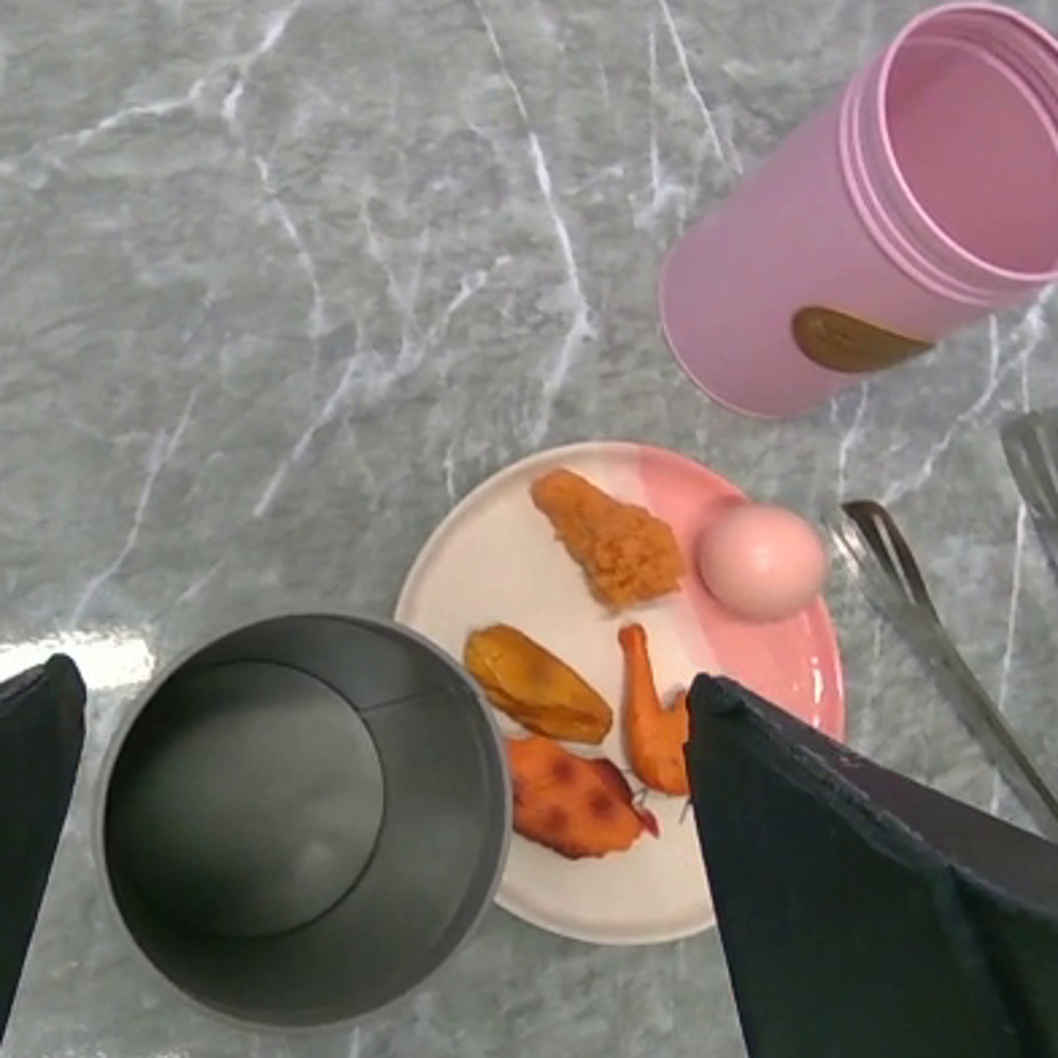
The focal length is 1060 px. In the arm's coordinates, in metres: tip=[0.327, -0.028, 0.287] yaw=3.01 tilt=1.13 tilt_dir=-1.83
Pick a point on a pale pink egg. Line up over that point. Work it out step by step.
Pale pink egg: at (759, 554)
Spot straight below the gripper: (221, 771)
Gap right in the picture: about 0.210 m
Gap up in the picture: about 0.091 m
Picture right, in the arm's axes = (cos(yaw), sin(yaw)) = (cos(3.01), sin(3.01)) = (-0.991, 0.131)
Picture up, in the arm's axes = (-sin(yaw), cos(yaw)) = (-0.131, -0.991)
Move = gap right * picture right + gap up * picture up = 0.210 * (-0.991, 0.131) + 0.091 * (-0.131, -0.991) = (-0.220, -0.063) m
Target = tip + move = (0.327, -0.028) + (-0.220, -0.063) = (0.107, -0.091) m
Distance to move = sqrt((-0.220)^2 + (-0.063)^2) = 0.229 m
Lined up before moving (within 0.02 m)? 0.229 >= 0.02, so no
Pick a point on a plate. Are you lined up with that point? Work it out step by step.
Plate: at (495, 568)
Spot straight below the gripper: (221, 771)
Gap right in the picture: about 0.108 m
Gap up in the picture: about 0.087 m
Picture right, in the arm's axes = (cos(yaw), sin(yaw)) = (cos(3.01), sin(3.01)) = (-0.991, 0.131)
Picture up, in the arm's axes = (-sin(yaw), cos(yaw)) = (-0.131, -0.991)
Move = gap right * picture right + gap up * picture up = 0.108 * (-0.991, 0.131) + 0.087 * (-0.131, -0.991) = (-0.118, -0.072) m
Target = tip + move = (0.327, -0.028) + (-0.118, -0.072) = (0.209, -0.100) m
Distance to move = sqrt((-0.118)^2 + (-0.072)^2) = 0.138 m
Lined up (within 0.02 m)? 0.138 >= 0.02, so no
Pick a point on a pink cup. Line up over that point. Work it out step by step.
Pink cup: at (951, 184)
Spot straight below the gripper: (221, 771)
Gap right in the picture: about 0.279 m
Gap up in the picture: about 0.243 m
Picture right, in the arm's axes = (cos(yaw), sin(yaw)) = (cos(3.01), sin(3.01)) = (-0.991, 0.131)
Picture up, in the arm's axes = (-sin(yaw), cos(yaw)) = (-0.131, -0.991)
Move = gap right * picture right + gap up * picture up = 0.279 * (-0.991, 0.131) + 0.243 * (-0.131, -0.991) = (-0.308, -0.204) m
Target = tip + move = (0.327, -0.028) + (-0.308, -0.204) = (0.019, -0.232) m
Distance to move = sqrt((-0.308)^2 + (-0.204)^2) = 0.369 m
Lined up before moving (within 0.02 m)? 0.369 >= 0.02, so no
